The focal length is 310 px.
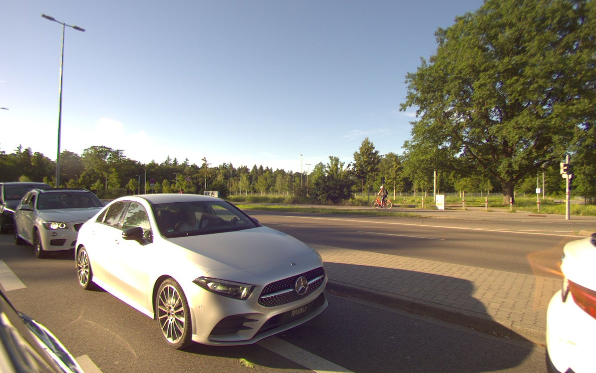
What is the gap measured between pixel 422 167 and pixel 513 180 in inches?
343

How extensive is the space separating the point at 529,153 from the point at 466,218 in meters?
15.3

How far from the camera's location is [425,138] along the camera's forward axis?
3107 centimetres

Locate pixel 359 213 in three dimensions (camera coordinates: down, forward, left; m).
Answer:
(1.78, 20.15, -4.28)

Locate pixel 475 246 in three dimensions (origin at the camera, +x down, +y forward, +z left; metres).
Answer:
(1.52, 7.88, -4.64)

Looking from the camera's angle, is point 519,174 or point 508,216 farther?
point 519,174

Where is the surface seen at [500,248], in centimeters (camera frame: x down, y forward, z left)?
(151, 762, -508)

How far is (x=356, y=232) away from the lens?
10.7 m

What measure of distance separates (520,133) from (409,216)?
13039 mm

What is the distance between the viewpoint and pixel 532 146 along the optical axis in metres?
27.2

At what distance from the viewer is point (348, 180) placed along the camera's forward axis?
30908 mm

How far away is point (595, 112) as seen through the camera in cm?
2315

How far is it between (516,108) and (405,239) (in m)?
25.5

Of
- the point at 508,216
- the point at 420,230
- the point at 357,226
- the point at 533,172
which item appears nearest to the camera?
the point at 420,230

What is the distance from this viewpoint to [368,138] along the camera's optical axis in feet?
103

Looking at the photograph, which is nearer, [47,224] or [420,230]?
[47,224]

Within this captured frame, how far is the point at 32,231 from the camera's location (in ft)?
23.4

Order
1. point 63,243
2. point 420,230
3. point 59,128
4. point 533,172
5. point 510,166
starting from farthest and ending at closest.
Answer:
point 533,172 > point 510,166 > point 59,128 > point 420,230 > point 63,243

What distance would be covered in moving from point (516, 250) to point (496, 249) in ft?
1.29

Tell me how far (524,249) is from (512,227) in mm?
5567

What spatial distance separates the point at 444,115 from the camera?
1264 inches

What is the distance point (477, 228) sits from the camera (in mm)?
11470

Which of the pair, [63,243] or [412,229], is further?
[412,229]
